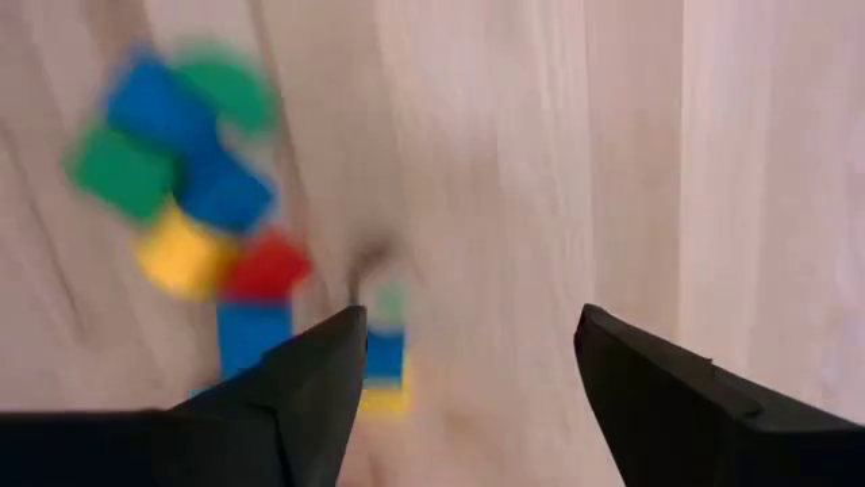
Q: Starting a slow upward pan at the bottom of the picture, which would a viewer see before the other: the small yellow block seen at (187,254) or the blue block seen at (154,108)?
(a) the blue block
(b) the small yellow block
A: b
Q: In the camera view, which side of the small yellow block seen at (187,254), left or right, faces away from the gripper?
(a) left
(b) right
A: a
Q: Viewed upside down, would the small yellow block seen at (187,254) look lower in the photo than the blue block seen at (154,108)?
(a) no
(b) yes
A: a
Q: Without any mirroring error, which side of the gripper does the small yellow block seen at (187,254) show up on in the camera image, left or right?
(a) right
(b) left
A: b
